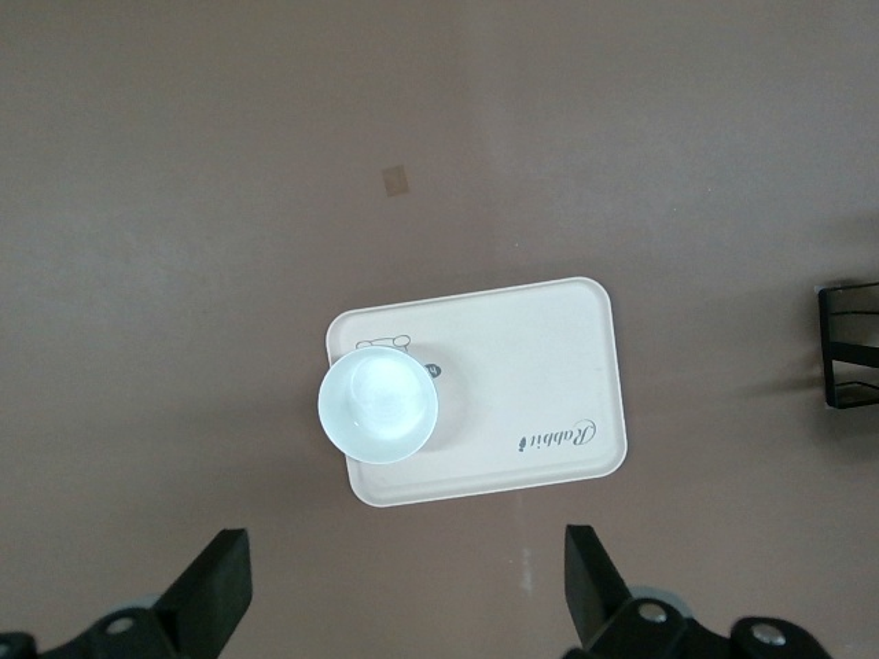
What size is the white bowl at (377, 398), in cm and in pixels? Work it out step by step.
True span ≈ 11.8 cm
Edges: (319, 405), (437, 405)
Apparent span = 437 − 319 = 118 px
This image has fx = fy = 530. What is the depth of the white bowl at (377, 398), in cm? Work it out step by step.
Distance from the camera = focal length × true span / apparent span = 530 × 11.8 / 118 = 53.0 cm
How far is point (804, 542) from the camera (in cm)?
59.0
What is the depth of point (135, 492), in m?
0.599
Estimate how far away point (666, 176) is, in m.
0.556
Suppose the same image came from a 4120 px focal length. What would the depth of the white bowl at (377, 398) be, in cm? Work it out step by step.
Distance from the camera = focal length × true span / apparent span = 4120 × 11.8 / 118 = 412.0 cm
